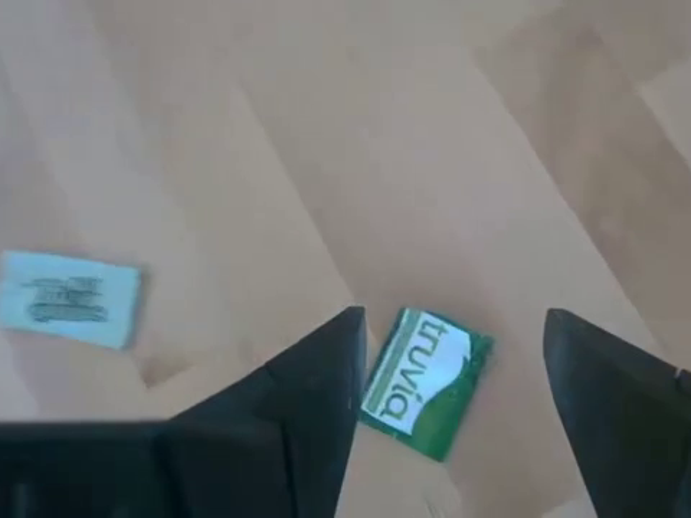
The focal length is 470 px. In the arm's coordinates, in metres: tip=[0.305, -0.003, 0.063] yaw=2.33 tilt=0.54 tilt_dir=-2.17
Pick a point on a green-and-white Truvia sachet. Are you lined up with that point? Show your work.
Green-and-white Truvia sachet: pixel (425, 374)
Going straight down, the gripper lands at: (465, 337)
Offset right in the picture ≈ -0.016 m
Offset up in the picture ≈ -0.014 m
Picture right, in the arm's axes = (cos(yaw), sin(yaw)) = (cos(2.33), sin(2.33)) = (-0.688, 0.725)
Picture up, in the arm's axes = (-sin(yaw), cos(yaw)) = (-0.725, -0.688)
Move = offset right × picture right + offset up × picture up = -0.016 × (-0.688, 0.725) + (-0.014) × (-0.725, -0.688) = (0.021, -0.002) m
Target = tip + move = (0.305, -0.003) + (0.021, -0.002) = (0.326, -0.005) m
Length of the move = √(0.021² + (-0.002)²) = 0.021 m
Lined up (within 0.02 m)? 0.021 ≥ 0.02, so no
